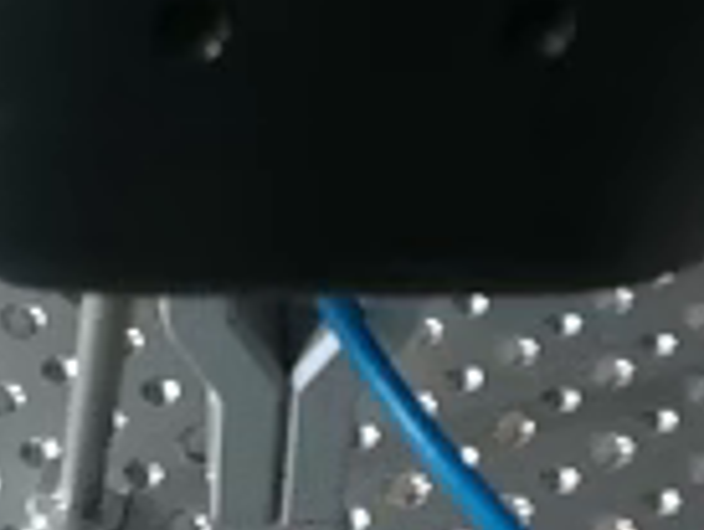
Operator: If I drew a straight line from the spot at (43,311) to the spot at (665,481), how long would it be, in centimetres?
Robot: 12.8 centimetres.
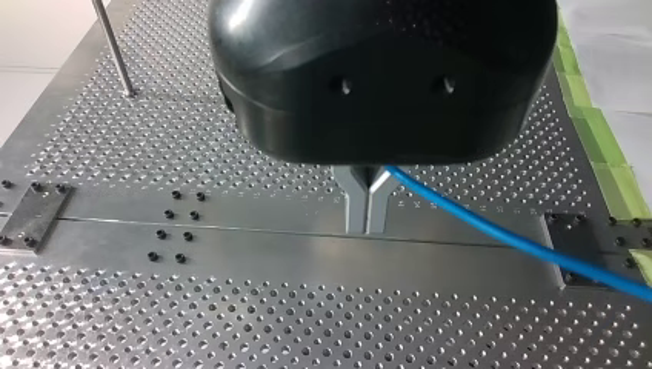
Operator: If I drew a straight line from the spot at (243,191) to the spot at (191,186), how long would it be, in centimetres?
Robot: 6.6 centimetres.
